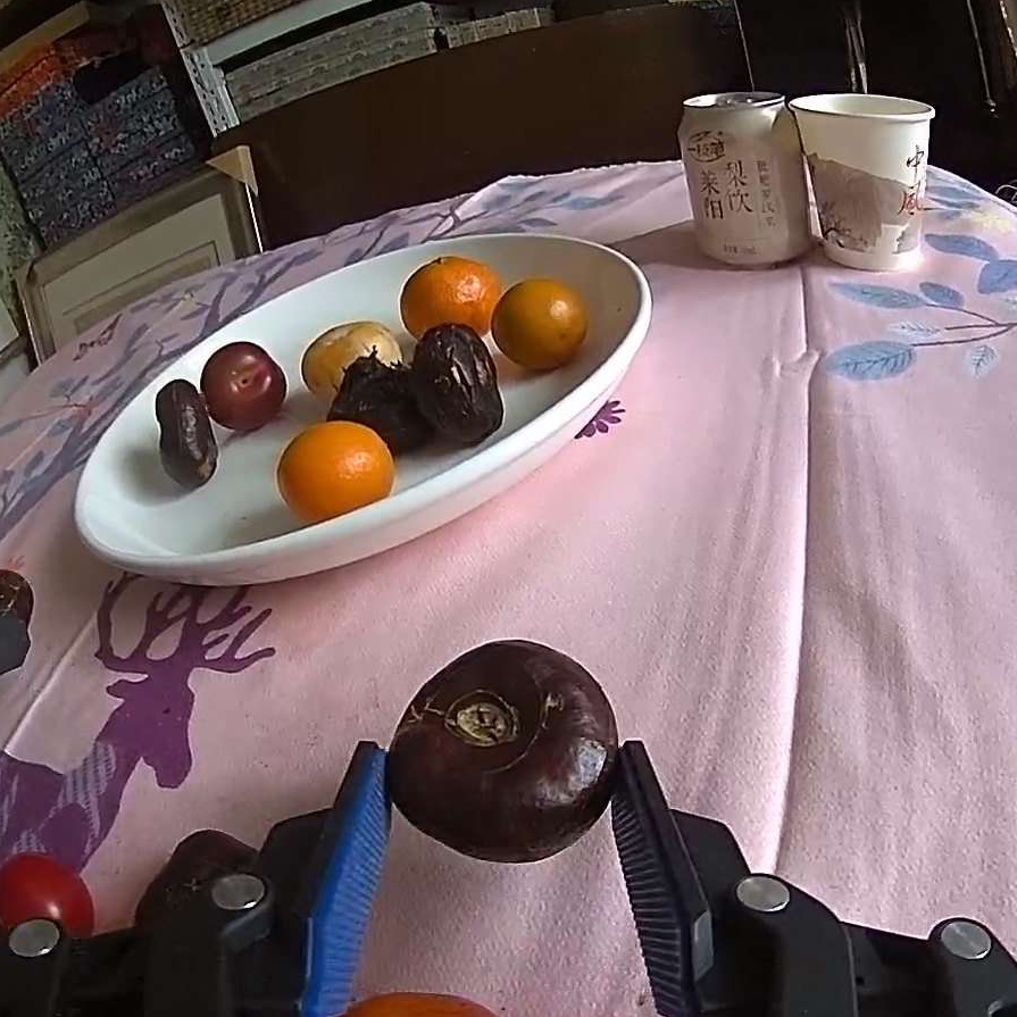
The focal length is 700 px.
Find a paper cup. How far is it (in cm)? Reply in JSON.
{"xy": [868, 146], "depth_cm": 23.7}
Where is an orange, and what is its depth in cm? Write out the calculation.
Position in the image: (338, 469)
Endpoints: (278, 488), (387, 447)
Size in pixels = sqrt((387 - 278)**2 + (488 - 447)**2) = 116 px
Actual size ~ 3.7 cm
Distance = focal length * actual size / size in pixels = 700 * 3.7 / 116 = 22.3 cm
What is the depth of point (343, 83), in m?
0.935
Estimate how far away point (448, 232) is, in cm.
46.1
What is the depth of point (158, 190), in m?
1.129
